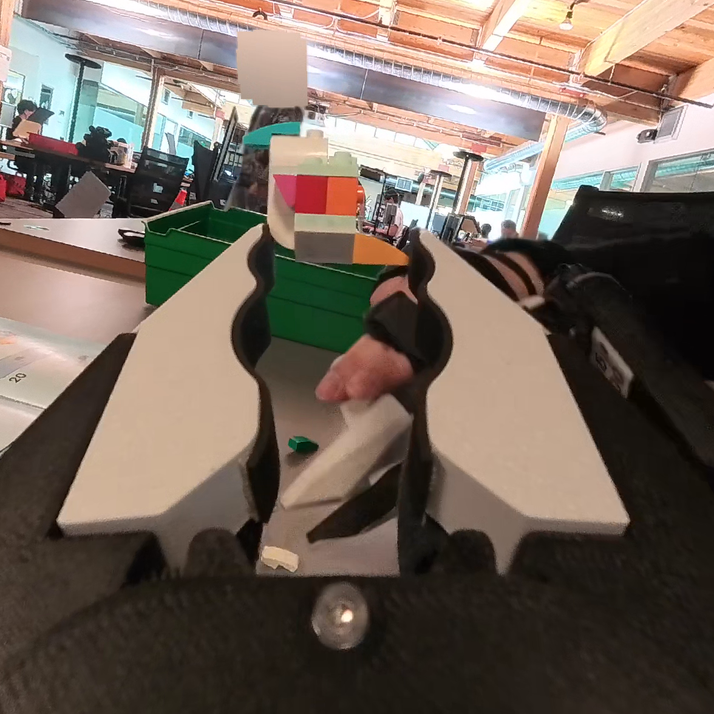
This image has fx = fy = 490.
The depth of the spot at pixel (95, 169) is 4.22 metres.
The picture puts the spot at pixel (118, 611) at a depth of 0.05 metres.
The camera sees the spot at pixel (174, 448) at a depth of 0.07 metres.
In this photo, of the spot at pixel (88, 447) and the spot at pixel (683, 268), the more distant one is the spot at pixel (683, 268).
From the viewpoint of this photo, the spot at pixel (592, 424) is 0.08 metres away.
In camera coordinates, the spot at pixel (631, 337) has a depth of 0.22 metres.
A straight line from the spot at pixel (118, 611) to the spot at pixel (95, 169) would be 5.12 metres long.
